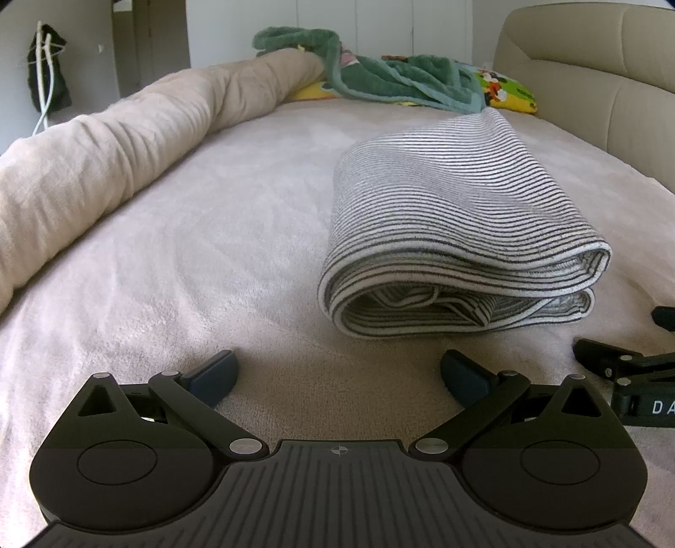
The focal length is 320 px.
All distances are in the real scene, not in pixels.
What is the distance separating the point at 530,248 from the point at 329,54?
111.0 cm

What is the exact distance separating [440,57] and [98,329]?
3.958 feet

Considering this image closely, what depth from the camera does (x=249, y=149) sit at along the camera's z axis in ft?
1.439

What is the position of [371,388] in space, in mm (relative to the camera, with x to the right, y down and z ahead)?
(13, 47, 131)

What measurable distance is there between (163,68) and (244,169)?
3826 mm

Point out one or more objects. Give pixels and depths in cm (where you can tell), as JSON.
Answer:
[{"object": "padded beige headboard", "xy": [611, 84]}, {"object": "pinkish-beige bed cover", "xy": [190, 252], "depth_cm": 21.5}, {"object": "rolled beige duvet", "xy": [105, 155], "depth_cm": 24.9}, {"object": "yellow cartoon pillow", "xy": [506, 90], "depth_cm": 93.1}, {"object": "grey-and-white striped garment", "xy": [451, 219], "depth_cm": 13.7}, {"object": "green blanket", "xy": [379, 80], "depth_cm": 84.7}]

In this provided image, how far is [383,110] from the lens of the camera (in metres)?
0.714

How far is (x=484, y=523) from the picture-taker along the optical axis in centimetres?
3.7

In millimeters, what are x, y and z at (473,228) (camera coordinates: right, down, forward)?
(61, -23, 136)

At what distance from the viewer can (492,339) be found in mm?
151

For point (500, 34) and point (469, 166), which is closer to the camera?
point (469, 166)

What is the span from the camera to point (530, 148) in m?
0.478

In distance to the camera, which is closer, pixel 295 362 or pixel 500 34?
pixel 295 362

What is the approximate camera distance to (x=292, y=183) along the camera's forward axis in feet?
1.033

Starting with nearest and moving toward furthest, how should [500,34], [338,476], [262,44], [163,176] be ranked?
[338,476]
[163,176]
[262,44]
[500,34]

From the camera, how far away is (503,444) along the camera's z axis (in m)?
0.056

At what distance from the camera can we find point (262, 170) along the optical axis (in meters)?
0.354

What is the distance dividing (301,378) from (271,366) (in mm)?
15
